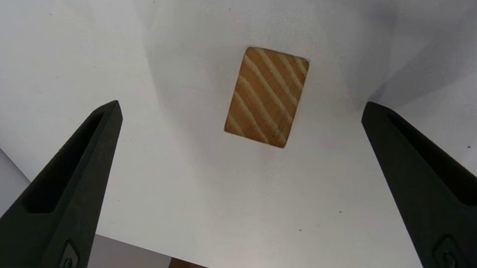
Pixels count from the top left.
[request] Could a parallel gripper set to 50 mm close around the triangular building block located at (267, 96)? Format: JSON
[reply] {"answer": true}
